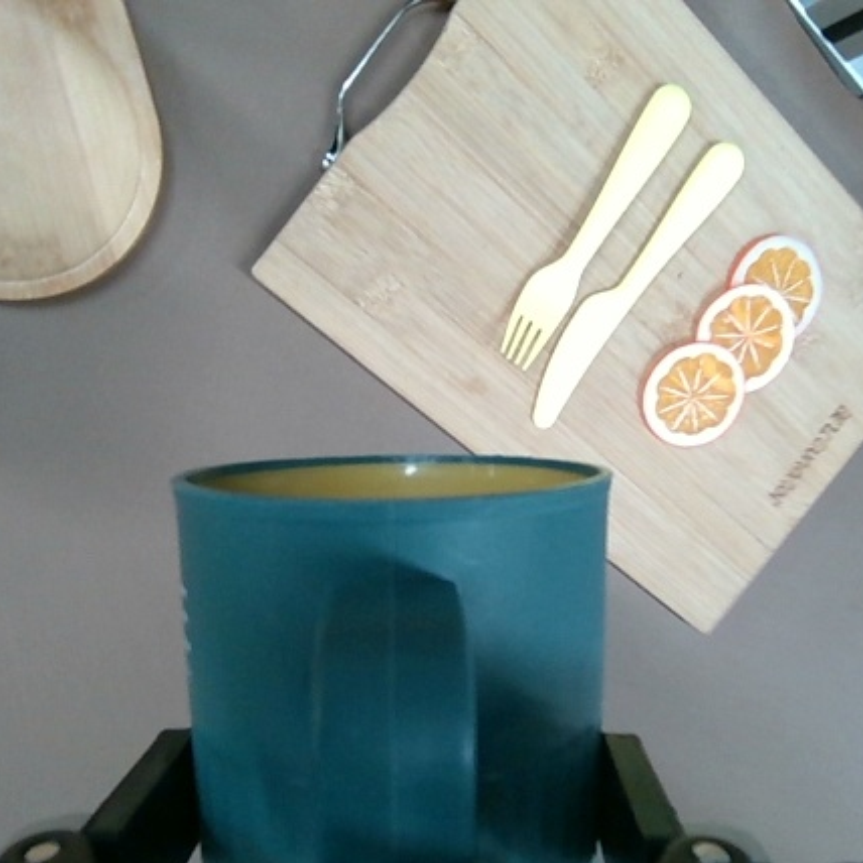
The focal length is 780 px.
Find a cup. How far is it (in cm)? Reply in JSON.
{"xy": [394, 613], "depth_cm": 9.9}
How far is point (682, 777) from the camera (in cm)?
50.4
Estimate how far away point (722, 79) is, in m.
0.39
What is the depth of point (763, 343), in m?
0.42
